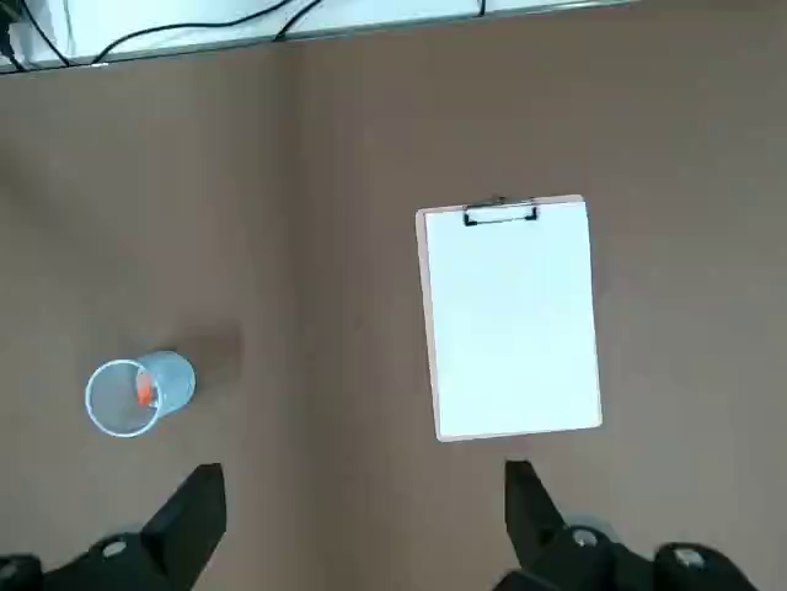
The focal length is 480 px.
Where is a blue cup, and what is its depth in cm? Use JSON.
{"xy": [139, 394], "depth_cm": 59.4}
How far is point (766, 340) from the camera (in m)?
0.627
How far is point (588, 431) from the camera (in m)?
0.633
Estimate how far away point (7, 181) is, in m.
0.634
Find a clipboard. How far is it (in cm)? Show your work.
Location: (510, 318)
Opposite edges: (500, 204), (521, 434)
Span in the image = √((521 − 500)² + (434 − 204)²) = 231 px
Actual span ≈ 30.7 cm
Depth = focal length × actual span / span in the image = 480 × 30.7 / 231 = 63.8 cm
